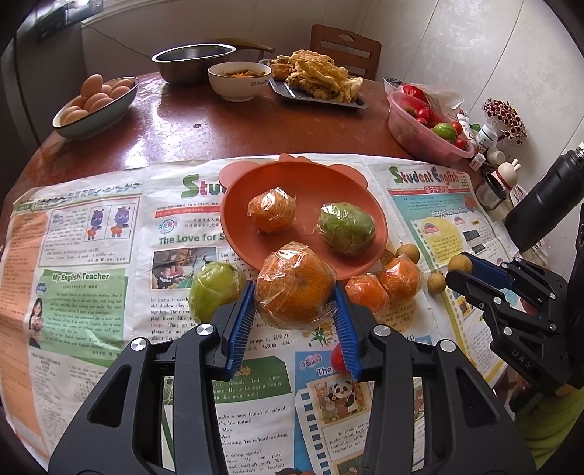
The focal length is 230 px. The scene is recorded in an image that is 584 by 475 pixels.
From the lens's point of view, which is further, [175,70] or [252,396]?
[175,70]

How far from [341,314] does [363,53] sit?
1363mm

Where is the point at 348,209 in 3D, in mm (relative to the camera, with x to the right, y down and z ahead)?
(50, -24, 194)

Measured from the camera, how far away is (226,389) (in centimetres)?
13.4

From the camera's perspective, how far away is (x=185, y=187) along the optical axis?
21.5cm

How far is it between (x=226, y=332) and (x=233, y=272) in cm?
7.3

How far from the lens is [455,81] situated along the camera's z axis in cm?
58.6

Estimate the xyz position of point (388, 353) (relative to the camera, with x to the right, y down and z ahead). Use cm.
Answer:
(3.3, 4.0, 6.6)

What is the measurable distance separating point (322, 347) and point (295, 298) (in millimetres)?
92

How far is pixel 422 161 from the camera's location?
1.081ft

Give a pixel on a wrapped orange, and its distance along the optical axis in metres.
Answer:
[295,285], 0.102 metres

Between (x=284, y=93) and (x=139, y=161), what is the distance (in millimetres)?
274

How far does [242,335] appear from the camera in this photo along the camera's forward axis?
0.09 m

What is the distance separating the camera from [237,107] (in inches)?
13.17

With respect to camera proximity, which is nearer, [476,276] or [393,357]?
[393,357]

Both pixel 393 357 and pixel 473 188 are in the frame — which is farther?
pixel 473 188

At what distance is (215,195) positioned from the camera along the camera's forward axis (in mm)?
218

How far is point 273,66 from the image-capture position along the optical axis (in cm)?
42.4

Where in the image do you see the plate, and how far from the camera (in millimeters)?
(233, 215), 192 millimeters
